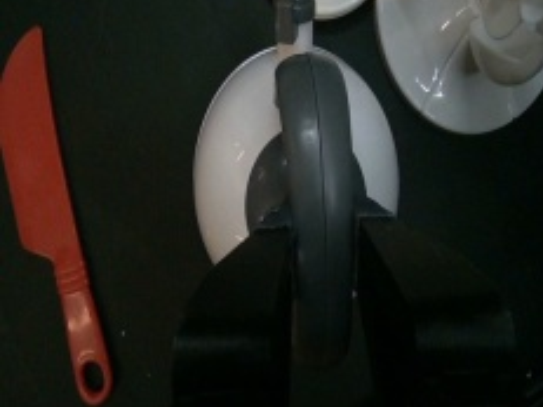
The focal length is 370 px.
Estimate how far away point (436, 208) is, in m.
0.233
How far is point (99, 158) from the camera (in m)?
0.232
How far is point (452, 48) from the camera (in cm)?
22.3
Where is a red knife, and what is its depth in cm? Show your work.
Pixel: (38, 189)
Edges: (19, 225), (72, 215)
Size in the image = sqrt((72 - 19)^2 + (225 - 215)^2) = 54 px
Physical size: about 3.5 cm
Depth = focal length * physical size / size in the image = 370 * 3.5 / 54 = 24.0 cm
